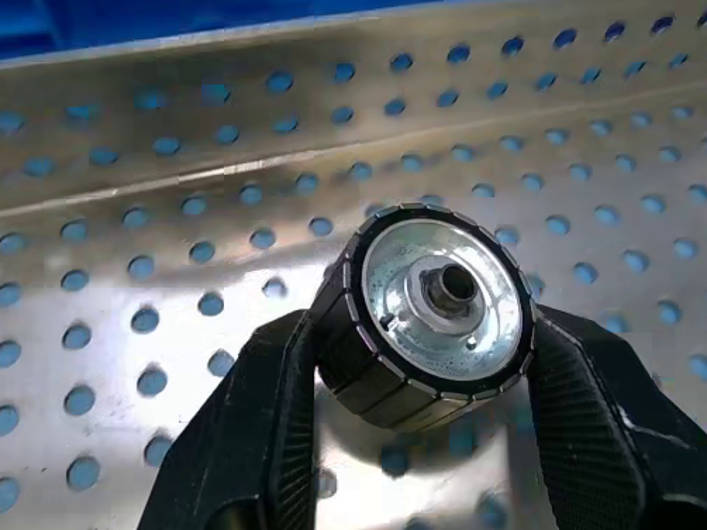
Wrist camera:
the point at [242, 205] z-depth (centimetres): 14
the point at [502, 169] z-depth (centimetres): 15
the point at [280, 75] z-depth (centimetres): 12
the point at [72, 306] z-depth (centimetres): 12
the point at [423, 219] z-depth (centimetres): 10
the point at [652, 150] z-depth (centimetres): 16
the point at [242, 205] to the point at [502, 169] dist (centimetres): 7
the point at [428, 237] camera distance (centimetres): 10
